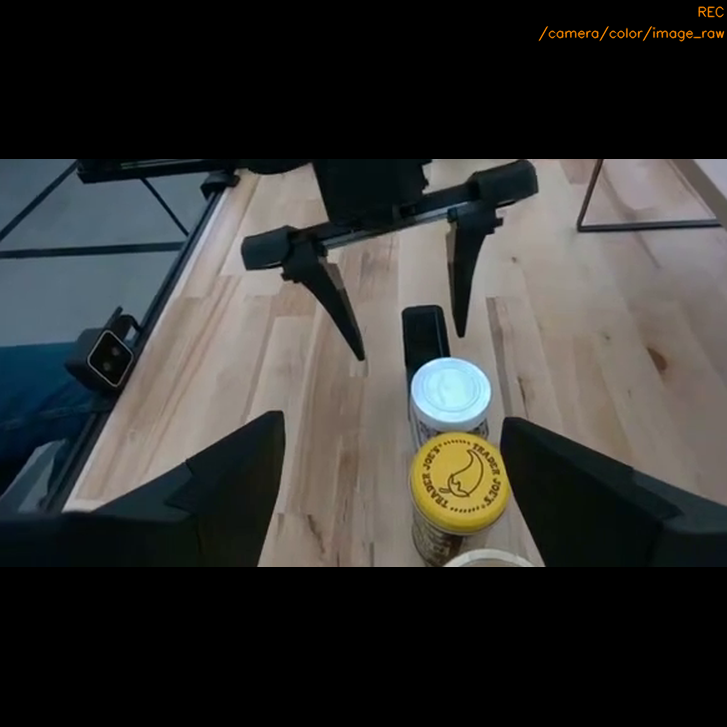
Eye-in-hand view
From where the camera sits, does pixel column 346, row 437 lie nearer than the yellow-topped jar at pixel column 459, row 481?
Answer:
No
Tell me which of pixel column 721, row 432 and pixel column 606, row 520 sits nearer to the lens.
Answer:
It's pixel column 606, row 520.
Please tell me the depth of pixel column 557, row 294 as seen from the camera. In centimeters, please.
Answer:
Its depth is about 41.2 cm.
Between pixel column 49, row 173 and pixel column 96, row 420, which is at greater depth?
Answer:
Pixel column 49, row 173.
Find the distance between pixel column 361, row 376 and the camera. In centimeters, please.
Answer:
That's 37.7 cm.
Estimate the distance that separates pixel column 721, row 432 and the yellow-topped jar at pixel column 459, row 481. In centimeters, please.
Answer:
Best guess: 25.2 cm.
